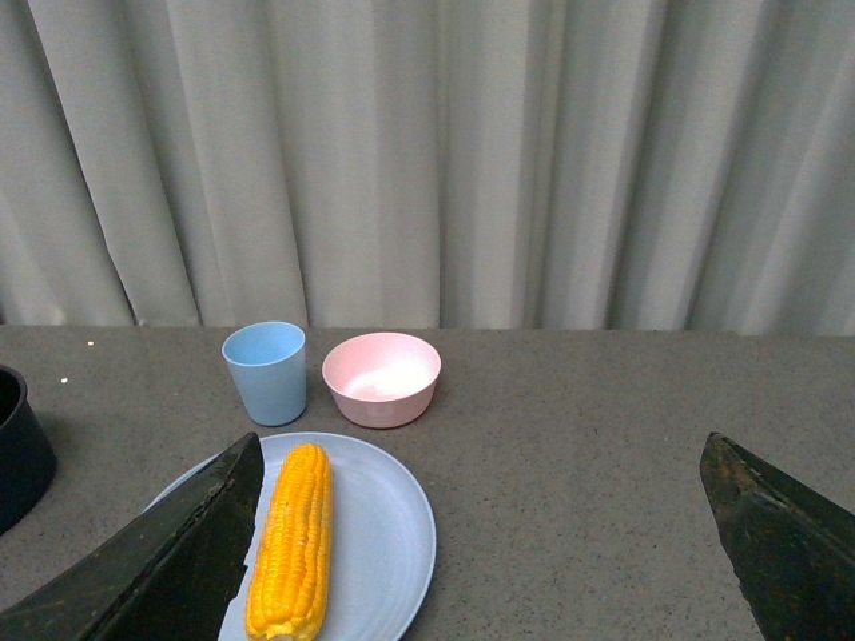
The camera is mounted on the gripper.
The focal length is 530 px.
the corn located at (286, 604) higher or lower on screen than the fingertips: lower
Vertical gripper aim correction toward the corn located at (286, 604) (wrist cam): down
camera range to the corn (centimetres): 31.3
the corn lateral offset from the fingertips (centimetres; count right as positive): -9.2
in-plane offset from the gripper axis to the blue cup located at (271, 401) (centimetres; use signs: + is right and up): -15.8, -24.6
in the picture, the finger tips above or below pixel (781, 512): above
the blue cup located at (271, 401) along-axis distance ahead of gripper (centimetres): 32.7
